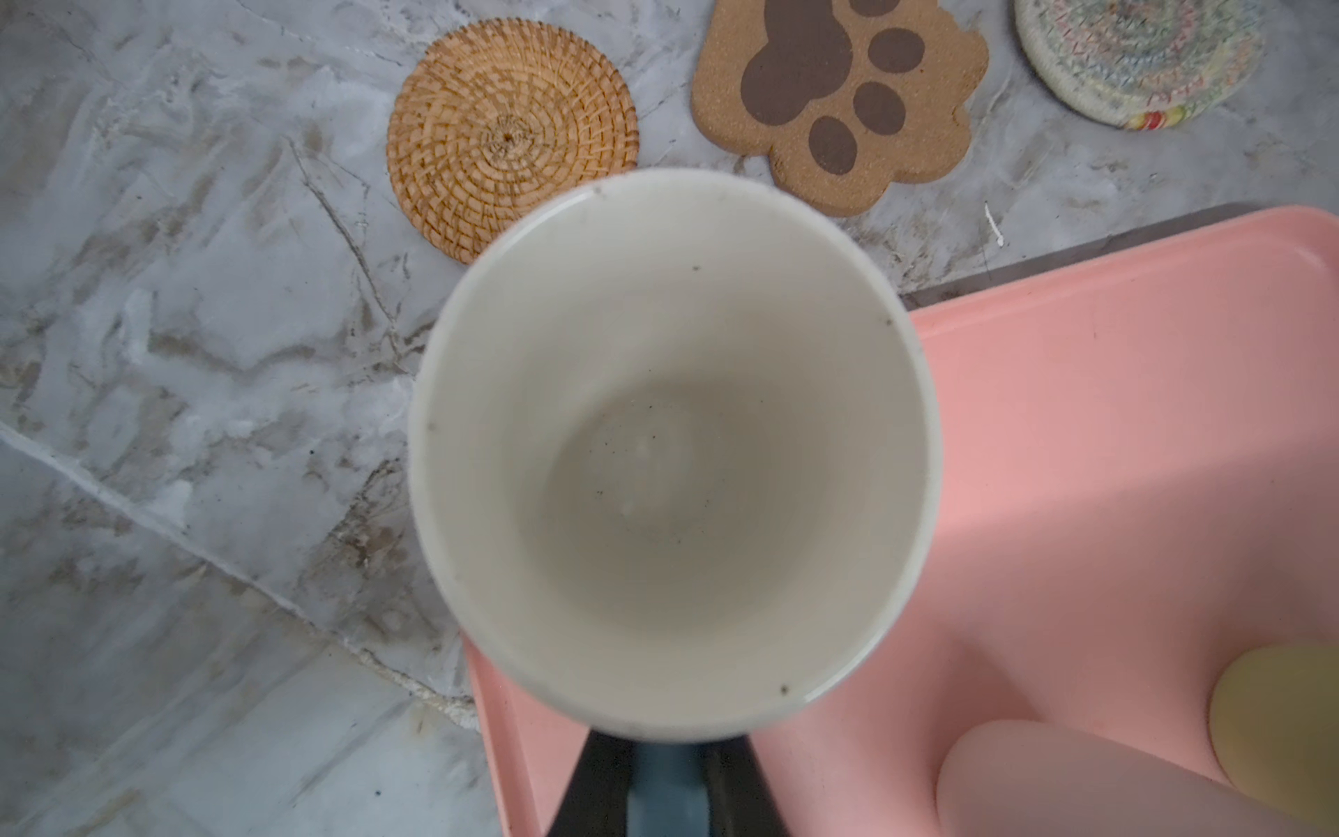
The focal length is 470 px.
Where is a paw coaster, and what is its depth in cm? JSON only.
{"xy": [830, 85], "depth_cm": 19.9}
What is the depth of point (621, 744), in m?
0.07
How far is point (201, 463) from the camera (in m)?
0.19
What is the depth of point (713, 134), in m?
0.20
